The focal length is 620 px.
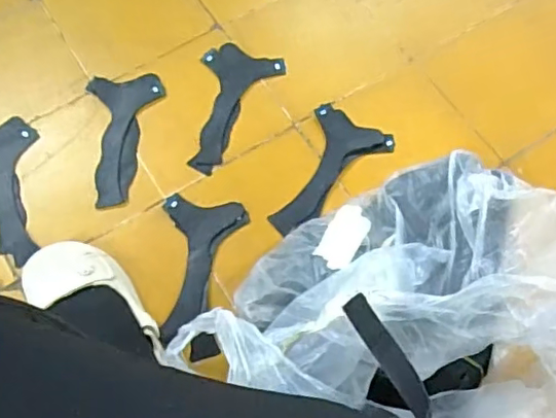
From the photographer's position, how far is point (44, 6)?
2.935 feet

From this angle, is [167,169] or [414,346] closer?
[414,346]

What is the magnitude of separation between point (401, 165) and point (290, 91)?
0.598 ft

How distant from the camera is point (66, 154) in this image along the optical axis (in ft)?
2.632

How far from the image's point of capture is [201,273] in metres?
0.743

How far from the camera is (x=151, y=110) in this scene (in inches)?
32.51

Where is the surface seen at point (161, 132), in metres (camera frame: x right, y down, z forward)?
(-0.152, -0.100, 0.811)

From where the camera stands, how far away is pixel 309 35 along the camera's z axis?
875 mm

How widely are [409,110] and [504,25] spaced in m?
0.216

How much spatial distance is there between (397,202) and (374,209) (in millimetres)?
28

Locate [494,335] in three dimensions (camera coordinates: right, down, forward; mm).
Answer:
(198, 115, 559)

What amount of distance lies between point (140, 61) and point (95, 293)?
353 millimetres

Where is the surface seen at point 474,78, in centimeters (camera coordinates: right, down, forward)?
(27.5, -18.2, 86.0)

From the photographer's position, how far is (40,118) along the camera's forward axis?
823 mm

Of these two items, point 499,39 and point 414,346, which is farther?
point 499,39

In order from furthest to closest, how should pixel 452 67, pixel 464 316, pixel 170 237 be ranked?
1. pixel 452 67
2. pixel 170 237
3. pixel 464 316

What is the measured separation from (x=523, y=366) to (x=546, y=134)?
0.335 metres

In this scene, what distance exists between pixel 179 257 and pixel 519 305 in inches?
15.56

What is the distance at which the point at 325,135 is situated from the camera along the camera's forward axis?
81.5 cm

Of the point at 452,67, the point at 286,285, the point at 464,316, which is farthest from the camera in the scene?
the point at 452,67

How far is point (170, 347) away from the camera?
2.172 feet

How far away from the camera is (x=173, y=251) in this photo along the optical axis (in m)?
0.748

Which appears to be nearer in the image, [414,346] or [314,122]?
[414,346]
